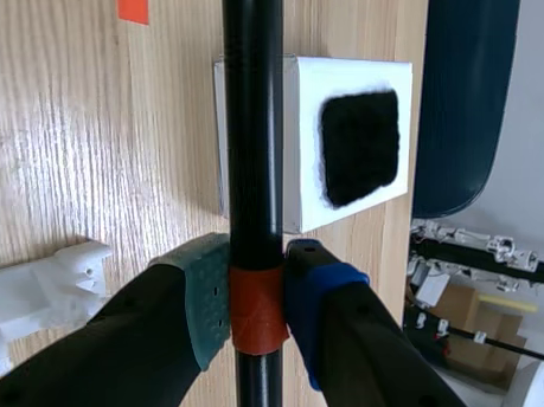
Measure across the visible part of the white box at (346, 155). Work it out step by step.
Actual span ≈ 10.9 cm
Edge pixels: (346, 216), (347, 60)
Span in pixels = sqrt((347 - 346)^2 + (216 - 60)^2) = 156 px
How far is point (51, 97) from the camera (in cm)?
24.7
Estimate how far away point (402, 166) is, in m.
0.396
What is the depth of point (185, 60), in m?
0.306
